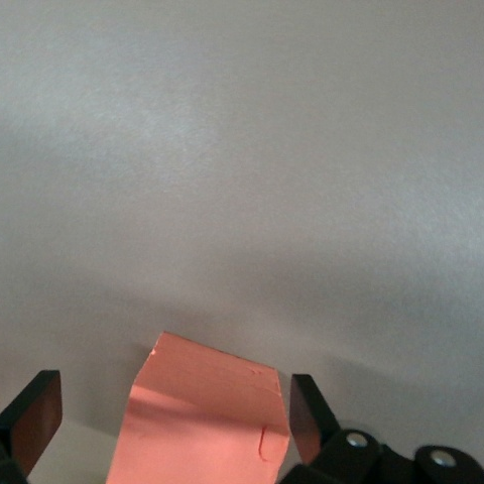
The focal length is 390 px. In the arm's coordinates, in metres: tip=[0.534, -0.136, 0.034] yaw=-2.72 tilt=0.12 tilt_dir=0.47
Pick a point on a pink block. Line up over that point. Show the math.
Pink block: pixel (205, 422)
Where the gripper would land: (176, 394)
Offset right in the picture ~ 0.015 m
Offset up in the picture ~ 0.001 m
Picture right, in the arm's axes = (cos(yaw), sin(yaw)) = (cos(-2.72), sin(-2.72)) = (-0.912, -0.409)
Picture up, in the arm's axes = (-sin(yaw), cos(yaw)) = (0.409, -0.912)
Move = offset right * picture right + offset up * picture up = 0.015 * (-0.912, -0.409) + 0.001 * (0.409, -0.912) = (-0.013, -0.007) m
Target = tip + move = (0.534, -0.136) + (-0.013, -0.007) = (0.521, -0.143) m
Length of the move = sqrt((-0.013)**2 + (-0.007)**2) = 0.015 m
Lined up to begin with (within 0.02 m)? 0.015 < 0.02, so yes
